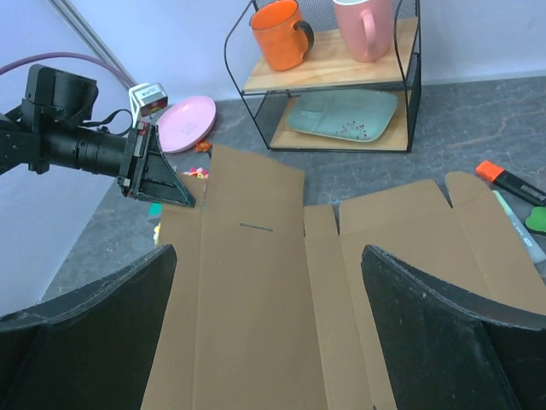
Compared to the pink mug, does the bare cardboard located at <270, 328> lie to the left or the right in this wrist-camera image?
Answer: Left.
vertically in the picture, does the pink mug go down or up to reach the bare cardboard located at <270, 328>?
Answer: Down.
